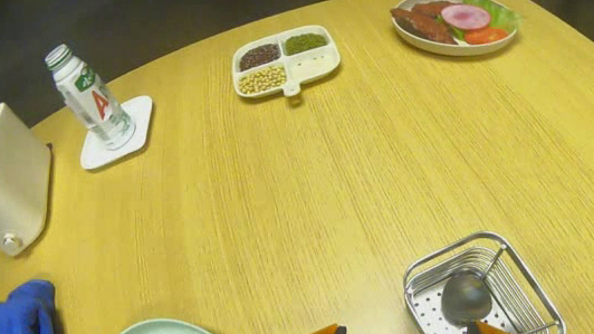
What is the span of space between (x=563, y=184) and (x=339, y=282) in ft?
0.80

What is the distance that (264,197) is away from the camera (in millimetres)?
382

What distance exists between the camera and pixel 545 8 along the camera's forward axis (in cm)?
65.0

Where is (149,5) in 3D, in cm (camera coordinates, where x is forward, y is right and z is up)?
(56.3, -29.0, 32.6)

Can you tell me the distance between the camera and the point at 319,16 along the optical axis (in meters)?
0.60

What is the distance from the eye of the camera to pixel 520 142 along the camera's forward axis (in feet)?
1.09

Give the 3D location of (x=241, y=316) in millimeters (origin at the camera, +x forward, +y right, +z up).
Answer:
(308, -58, -152)

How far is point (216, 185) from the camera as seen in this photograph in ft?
1.35

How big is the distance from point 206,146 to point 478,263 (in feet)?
1.14

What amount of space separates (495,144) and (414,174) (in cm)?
9.7

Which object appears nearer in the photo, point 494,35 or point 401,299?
point 401,299

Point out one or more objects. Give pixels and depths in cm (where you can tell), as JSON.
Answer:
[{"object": "cream toaster", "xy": [1, 184]}, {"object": "wire cutlery holder", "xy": [482, 298]}, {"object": "white coaster", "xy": [102, 156], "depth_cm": 50.0}, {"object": "bottle", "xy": [88, 96]}, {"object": "divided snack tray", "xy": [284, 59], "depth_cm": 50.7}, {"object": "table", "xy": [377, 153], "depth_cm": 37.6}]

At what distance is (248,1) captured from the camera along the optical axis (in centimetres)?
61.7

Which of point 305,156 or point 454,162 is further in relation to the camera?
point 305,156

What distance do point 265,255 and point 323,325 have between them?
3.73 inches

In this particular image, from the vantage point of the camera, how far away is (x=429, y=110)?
39.4cm

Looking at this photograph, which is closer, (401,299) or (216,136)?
(401,299)

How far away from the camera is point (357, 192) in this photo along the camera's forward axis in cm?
35.4
